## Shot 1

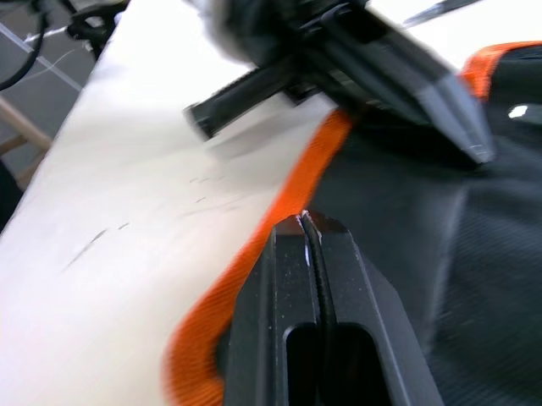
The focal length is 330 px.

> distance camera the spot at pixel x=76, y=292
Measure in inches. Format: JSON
{"answer_in": 4}
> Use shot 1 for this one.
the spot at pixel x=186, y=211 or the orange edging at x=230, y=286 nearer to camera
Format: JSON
{"answer": "orange edging at x=230, y=286"}
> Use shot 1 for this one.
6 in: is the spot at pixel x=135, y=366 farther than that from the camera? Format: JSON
{"answer": false}
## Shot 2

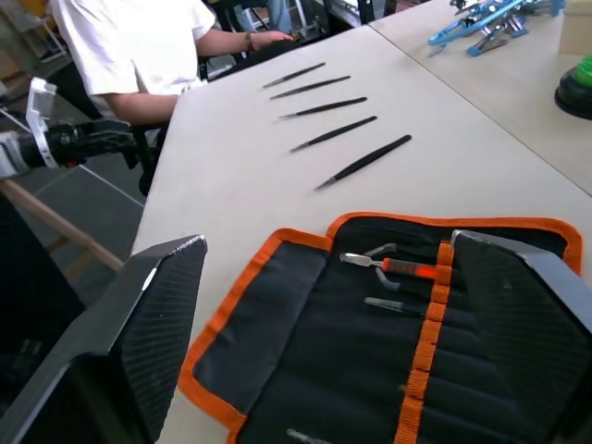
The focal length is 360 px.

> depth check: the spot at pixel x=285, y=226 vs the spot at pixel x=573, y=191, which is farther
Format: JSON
{"answer": "spot at pixel x=285, y=226"}
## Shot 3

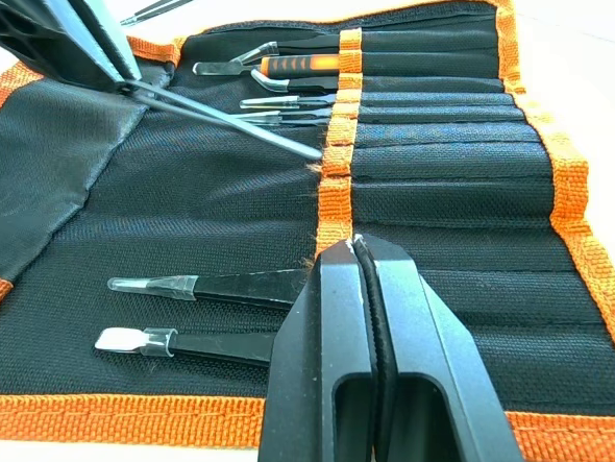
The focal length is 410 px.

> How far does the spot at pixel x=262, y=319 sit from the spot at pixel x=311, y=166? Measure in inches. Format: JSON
{"answer_in": 2}
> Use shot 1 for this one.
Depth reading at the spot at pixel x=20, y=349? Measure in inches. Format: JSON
{"answer_in": 4}
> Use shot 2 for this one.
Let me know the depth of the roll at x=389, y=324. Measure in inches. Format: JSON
{"answer_in": 9}
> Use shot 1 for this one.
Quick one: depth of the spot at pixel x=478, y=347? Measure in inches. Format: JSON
{"answer_in": 3}
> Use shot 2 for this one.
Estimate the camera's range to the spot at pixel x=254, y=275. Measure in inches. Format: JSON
{"answer_in": 11}
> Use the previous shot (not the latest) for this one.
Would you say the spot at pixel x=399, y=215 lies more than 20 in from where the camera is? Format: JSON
{"answer": false}
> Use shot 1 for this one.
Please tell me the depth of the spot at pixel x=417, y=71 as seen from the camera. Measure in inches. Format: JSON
{"answer_in": 4}
